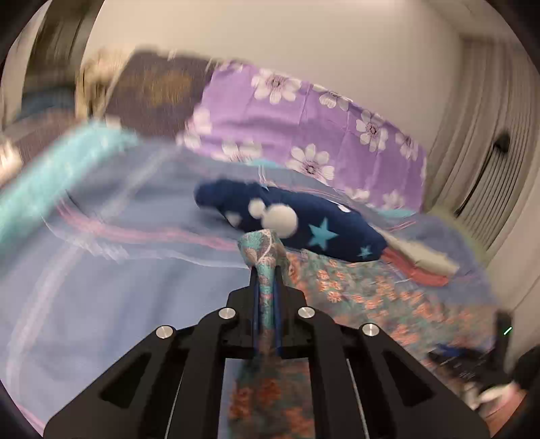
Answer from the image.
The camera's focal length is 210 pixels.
Judging from the image, how far is the spot at (410, 293) from the spot at (190, 75)? Measure in centimeters. Round it.
=> 115 cm
What's the range from the camera to the spot at (190, 75)? Measure in centimeters. Round it.
=> 77 cm
Depth-wise, which is further back, the spot at (198, 88) or the spot at (369, 171)?
=> the spot at (369, 171)
